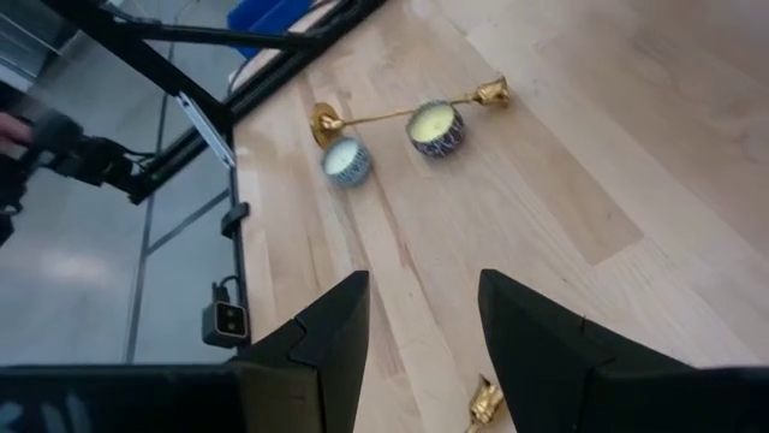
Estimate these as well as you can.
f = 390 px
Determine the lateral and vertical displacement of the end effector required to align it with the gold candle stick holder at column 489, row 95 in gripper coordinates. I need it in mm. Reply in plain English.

The sideways and vertical offset from the gripper's axis to the gold candle stick holder at column 489, row 95 is 101 mm right and 34 mm up.

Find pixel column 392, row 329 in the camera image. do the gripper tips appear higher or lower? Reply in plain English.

The gripper tips are higher in the camera image.

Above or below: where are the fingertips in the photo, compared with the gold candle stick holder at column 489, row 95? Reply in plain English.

The fingertips appear below the gold candle stick holder at column 489, row 95 in the photo.

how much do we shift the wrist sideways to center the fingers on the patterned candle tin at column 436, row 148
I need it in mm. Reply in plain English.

Seen from the wrist camera, the patterned candle tin at column 436, row 148 is offset from the fingertips by 44 mm right.

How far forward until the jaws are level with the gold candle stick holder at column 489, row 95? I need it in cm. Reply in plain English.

To be level with the gold candle stick holder at column 489, row 95, the gripper must still advance 34.7 cm.

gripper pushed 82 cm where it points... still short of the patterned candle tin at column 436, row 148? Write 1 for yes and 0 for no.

0

